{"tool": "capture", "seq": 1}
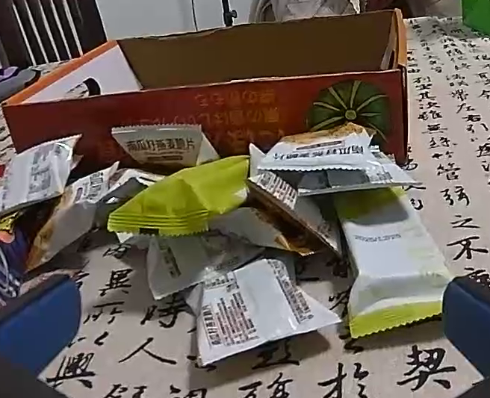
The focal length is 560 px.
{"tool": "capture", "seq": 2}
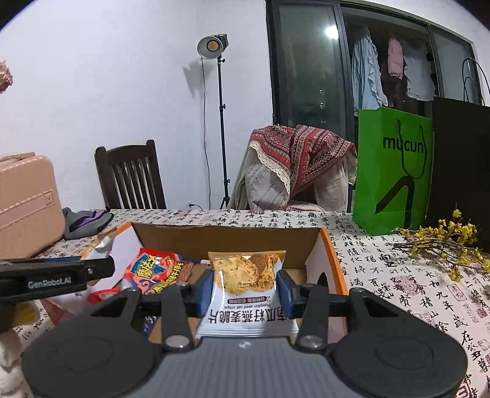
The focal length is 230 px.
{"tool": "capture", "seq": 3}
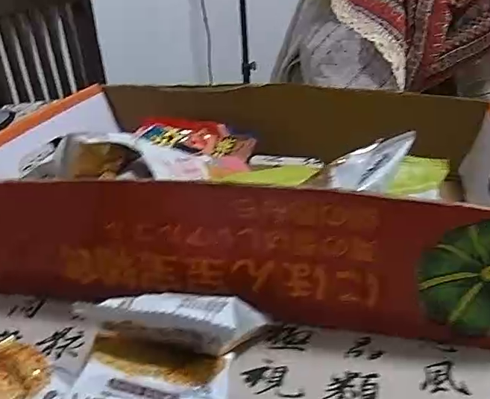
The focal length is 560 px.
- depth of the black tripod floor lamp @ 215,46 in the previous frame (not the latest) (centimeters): 124.5
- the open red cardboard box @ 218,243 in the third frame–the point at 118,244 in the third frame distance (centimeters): 4.9
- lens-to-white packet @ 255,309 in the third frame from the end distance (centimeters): 24.7
